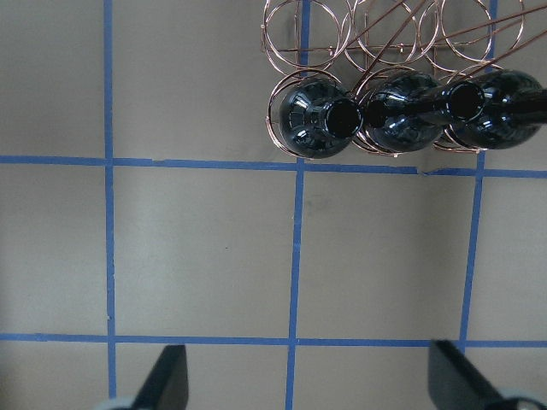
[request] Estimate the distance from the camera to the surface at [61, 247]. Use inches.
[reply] 20
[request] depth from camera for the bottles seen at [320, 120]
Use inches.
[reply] 10
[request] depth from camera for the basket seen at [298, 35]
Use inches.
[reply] 19
